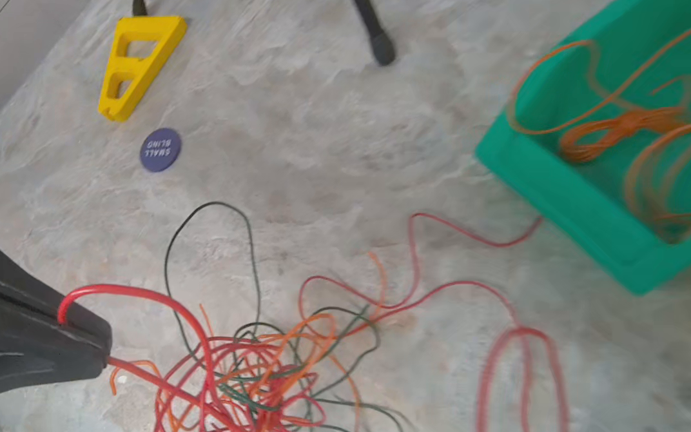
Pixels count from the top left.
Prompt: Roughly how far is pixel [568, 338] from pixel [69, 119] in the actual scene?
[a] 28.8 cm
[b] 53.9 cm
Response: [b] 53.9 cm

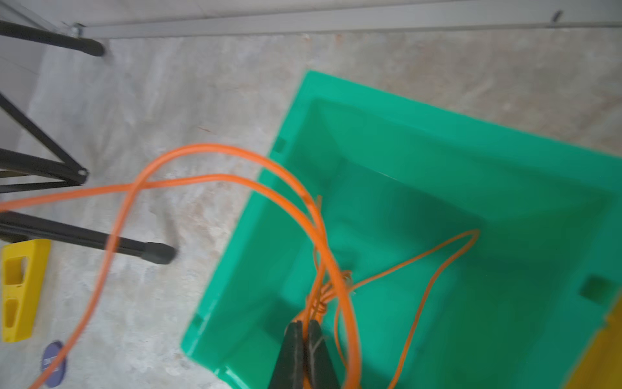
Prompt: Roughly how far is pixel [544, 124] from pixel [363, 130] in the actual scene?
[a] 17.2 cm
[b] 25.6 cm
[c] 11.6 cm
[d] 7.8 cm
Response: [c] 11.6 cm

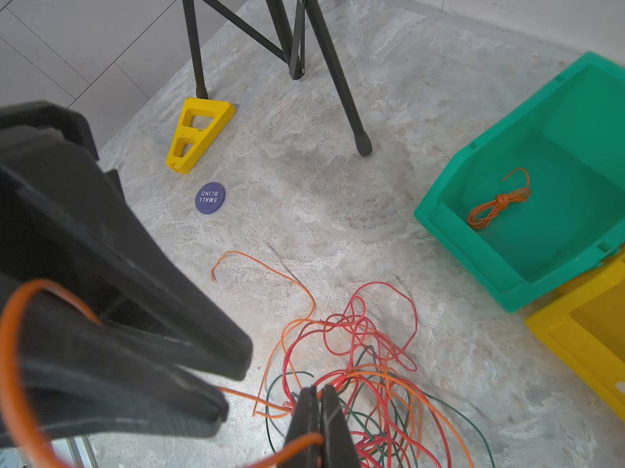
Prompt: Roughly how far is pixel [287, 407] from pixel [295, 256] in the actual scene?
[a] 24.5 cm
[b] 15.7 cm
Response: [b] 15.7 cm

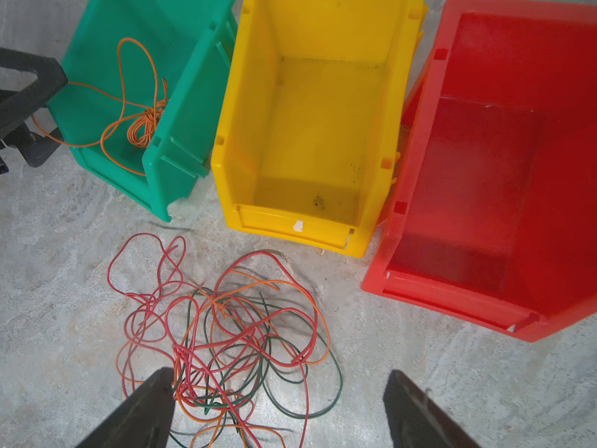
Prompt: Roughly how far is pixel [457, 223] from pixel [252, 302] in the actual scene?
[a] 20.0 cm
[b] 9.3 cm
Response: [a] 20.0 cm

